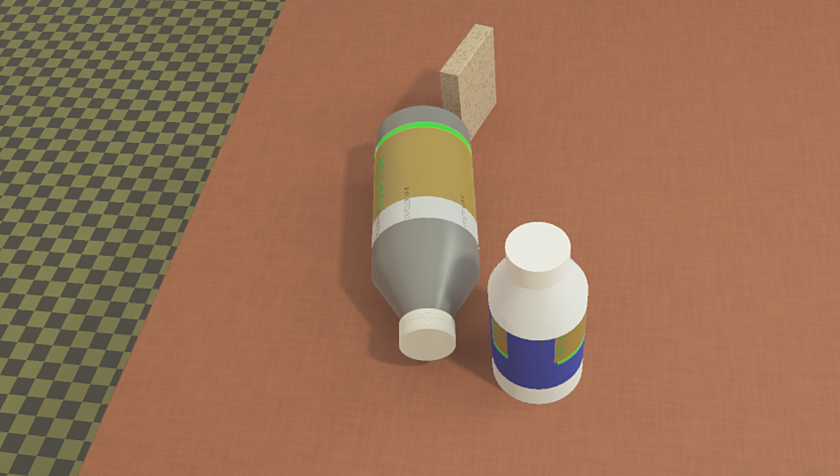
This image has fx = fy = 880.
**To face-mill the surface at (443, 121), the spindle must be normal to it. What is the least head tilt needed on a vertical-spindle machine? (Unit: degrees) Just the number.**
30

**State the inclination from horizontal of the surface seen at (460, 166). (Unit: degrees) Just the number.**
51

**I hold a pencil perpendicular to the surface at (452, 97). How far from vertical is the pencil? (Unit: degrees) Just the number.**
90

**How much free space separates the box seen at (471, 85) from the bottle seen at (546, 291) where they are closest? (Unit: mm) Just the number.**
152

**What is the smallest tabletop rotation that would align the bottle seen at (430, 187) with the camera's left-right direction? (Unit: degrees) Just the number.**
89

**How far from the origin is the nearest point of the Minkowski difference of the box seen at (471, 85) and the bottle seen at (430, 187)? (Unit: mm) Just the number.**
20

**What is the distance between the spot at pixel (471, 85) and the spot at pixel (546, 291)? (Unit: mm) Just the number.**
209

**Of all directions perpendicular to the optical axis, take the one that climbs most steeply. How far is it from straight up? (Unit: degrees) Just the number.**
49

